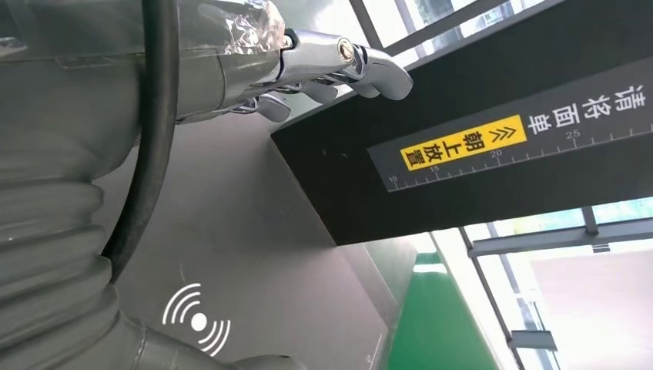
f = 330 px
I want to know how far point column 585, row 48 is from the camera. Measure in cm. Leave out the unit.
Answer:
19.5
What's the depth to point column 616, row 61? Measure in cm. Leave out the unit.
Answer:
19.3
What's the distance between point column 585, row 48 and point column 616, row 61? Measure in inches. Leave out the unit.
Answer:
0.7
